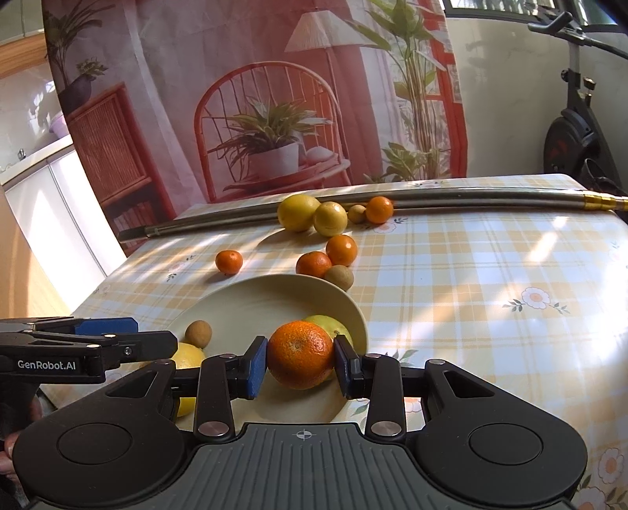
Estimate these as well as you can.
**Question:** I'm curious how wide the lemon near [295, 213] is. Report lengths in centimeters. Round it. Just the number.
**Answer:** 5

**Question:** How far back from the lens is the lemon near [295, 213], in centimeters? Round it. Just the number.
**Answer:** 39

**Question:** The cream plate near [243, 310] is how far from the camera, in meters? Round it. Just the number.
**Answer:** 0.29

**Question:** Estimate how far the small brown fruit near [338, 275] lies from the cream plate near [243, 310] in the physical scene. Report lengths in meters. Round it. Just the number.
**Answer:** 0.10

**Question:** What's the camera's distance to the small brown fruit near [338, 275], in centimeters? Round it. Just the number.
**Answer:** 27

